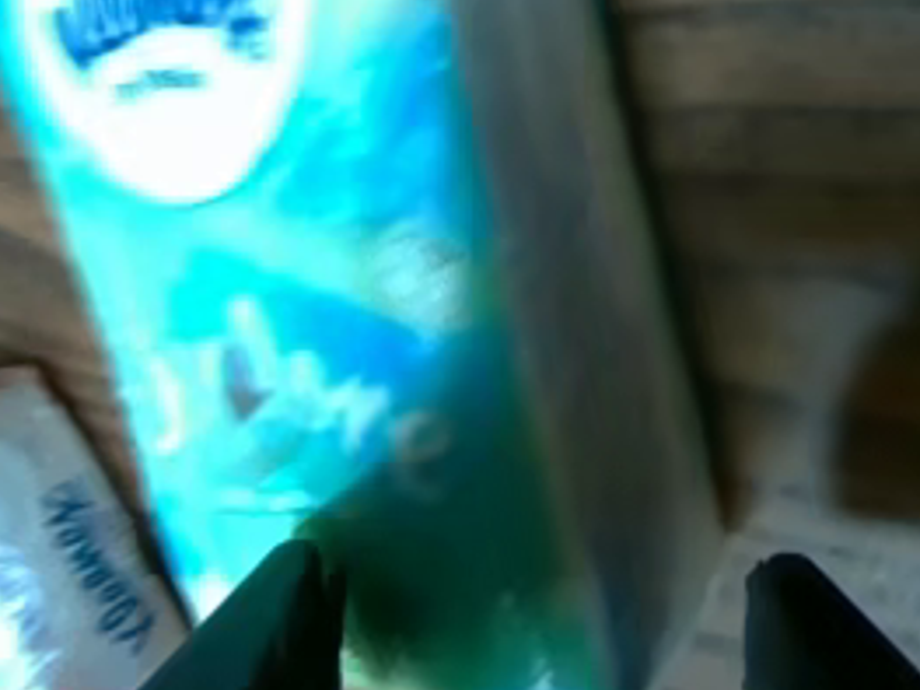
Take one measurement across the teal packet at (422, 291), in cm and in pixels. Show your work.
Real span ≈ 4.9 cm
Edge pixels: (112, 363), (648, 240)
Span in pixels = √((648 - 112)² + (363 - 240)²) = 550 px
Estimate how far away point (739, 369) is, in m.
0.104
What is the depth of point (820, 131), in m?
0.093
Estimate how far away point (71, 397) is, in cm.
15.8
